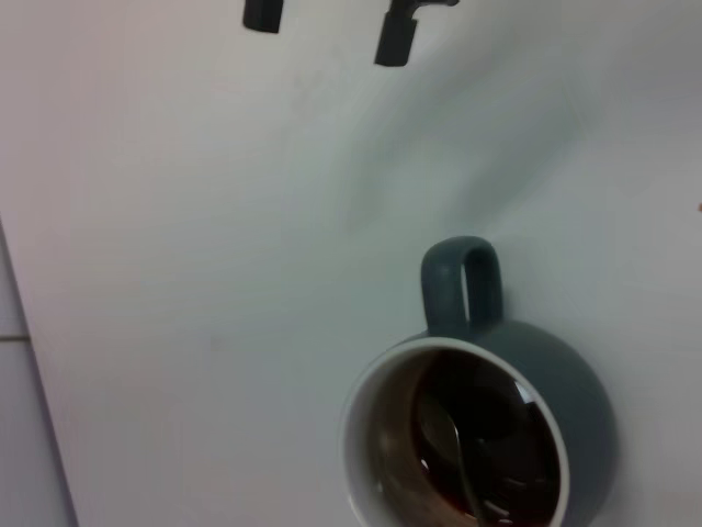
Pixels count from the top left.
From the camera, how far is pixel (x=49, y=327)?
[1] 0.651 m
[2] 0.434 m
[2]
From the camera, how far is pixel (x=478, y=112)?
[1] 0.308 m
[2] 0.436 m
[1]
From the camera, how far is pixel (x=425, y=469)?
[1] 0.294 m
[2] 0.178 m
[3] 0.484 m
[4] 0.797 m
[1]
